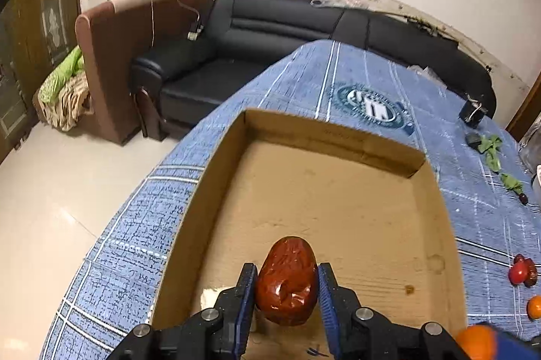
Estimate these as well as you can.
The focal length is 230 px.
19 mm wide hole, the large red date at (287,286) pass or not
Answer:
nope
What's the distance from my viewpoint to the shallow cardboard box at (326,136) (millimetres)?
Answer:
223
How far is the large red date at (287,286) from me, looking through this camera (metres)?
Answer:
0.102
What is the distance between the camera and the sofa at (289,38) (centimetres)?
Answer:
104.0
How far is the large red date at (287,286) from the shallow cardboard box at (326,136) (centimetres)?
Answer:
16.7
